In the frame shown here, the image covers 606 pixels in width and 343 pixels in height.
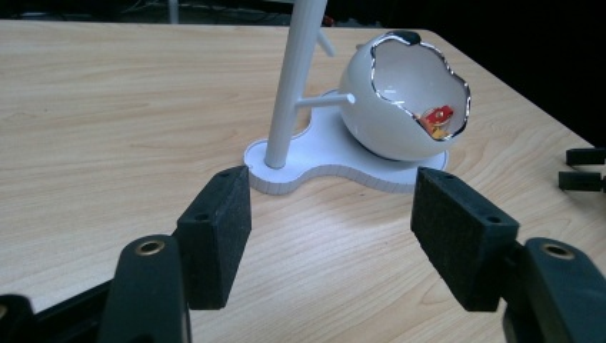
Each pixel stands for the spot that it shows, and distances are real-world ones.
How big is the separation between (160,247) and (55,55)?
0.389m

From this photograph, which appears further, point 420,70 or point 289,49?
point 420,70

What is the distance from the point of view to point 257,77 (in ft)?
1.319

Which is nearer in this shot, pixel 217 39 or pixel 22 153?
pixel 22 153

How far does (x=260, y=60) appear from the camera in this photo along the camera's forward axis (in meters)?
0.432

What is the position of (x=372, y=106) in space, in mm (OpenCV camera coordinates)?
(60, -57, 271)

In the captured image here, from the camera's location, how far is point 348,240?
0.879 ft

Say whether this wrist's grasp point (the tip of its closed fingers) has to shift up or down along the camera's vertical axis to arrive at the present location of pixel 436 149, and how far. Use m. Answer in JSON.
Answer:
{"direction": "up", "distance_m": 0.028}

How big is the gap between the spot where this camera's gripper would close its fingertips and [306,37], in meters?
0.131

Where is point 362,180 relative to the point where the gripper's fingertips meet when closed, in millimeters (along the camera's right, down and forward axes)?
(50, 2, 201)

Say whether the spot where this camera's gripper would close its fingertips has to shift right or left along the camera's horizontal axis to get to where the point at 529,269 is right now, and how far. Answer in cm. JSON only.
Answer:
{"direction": "right", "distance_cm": 3.6}

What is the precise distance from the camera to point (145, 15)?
1737mm

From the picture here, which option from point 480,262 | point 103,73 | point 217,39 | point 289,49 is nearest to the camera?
point 480,262

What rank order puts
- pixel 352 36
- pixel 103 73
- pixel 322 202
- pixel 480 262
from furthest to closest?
1. pixel 352 36
2. pixel 103 73
3. pixel 322 202
4. pixel 480 262

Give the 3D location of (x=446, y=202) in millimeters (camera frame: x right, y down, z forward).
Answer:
(39, 8, 83)

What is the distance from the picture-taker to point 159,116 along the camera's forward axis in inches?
12.33

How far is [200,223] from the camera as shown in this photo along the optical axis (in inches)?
2.75

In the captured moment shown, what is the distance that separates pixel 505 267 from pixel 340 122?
0.298 meters

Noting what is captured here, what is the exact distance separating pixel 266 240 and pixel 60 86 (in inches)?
10.29

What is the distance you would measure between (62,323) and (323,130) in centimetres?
29.8

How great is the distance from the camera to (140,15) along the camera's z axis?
67.90 inches

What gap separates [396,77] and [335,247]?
0.210 meters

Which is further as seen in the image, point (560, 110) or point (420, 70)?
point (560, 110)

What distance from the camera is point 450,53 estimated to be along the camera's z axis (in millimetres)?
631

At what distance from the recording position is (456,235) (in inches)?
3.12

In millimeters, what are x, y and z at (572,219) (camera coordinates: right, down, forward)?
(316, 56, 362)

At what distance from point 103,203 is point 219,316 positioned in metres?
0.125
